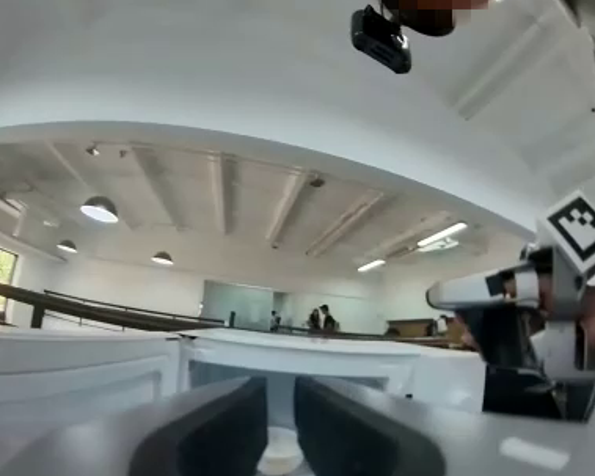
(1) How far into the scene is the surface at column 358, row 362, counting from the camera?
1) 0.48 m 2) 0.23 m
Solution: 2)
(2) please estimate depth for the surface at column 98, row 272
1) 2.43 m 2) 5.03 m 3) 1.17 m
Solution: 2)
(3) Verify: the surface at column 416, row 135 has smaller depth from the camera than the surface at column 424, row 85.
1) Yes 2) No
Solution: 1)
